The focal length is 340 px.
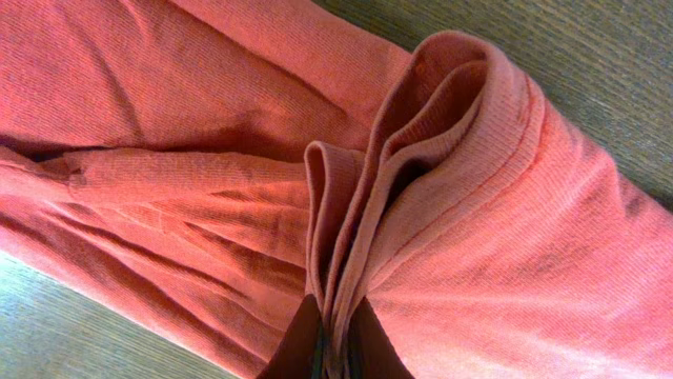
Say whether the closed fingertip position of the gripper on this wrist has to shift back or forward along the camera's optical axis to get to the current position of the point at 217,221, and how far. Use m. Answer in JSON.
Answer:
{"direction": "forward", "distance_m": 0.033}

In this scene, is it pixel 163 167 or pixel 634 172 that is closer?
pixel 163 167

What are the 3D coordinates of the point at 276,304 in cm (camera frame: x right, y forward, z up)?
(-2.5, 14.7, -5.0)

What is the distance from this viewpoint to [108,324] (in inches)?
6.59

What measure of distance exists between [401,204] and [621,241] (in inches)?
3.60

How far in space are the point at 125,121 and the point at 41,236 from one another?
8.4 cm

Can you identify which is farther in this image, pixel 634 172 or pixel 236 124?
pixel 634 172

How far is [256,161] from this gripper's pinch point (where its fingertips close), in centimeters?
5.3

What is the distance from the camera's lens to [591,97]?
128 mm

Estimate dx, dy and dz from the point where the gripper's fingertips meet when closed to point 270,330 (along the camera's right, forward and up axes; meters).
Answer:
(-0.028, 0.058, -0.029)

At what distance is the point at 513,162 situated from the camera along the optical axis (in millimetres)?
100

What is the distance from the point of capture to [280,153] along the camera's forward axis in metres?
0.119

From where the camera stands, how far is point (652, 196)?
0.450 ft

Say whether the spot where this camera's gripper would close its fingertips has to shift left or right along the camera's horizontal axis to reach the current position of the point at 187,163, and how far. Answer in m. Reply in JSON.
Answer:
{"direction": "left", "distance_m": 0.044}

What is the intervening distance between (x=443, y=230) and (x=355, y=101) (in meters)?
0.051

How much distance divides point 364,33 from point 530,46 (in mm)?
64

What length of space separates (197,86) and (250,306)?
9.5cm

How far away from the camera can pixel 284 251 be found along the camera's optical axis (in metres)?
0.133

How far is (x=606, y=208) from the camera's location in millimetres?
119

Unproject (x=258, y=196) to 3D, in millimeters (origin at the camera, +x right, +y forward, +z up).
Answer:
(-27, 122, -3)

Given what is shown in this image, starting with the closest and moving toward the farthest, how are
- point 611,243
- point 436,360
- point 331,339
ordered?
point 331,339
point 611,243
point 436,360

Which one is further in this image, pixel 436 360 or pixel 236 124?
pixel 436 360

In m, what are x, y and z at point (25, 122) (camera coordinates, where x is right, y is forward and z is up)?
(-0.088, 0.097, 0.019)

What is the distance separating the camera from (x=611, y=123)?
5.13 inches

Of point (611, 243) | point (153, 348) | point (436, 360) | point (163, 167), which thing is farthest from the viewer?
point (153, 348)

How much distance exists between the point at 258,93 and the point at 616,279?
151mm

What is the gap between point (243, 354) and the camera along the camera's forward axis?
0.507 ft
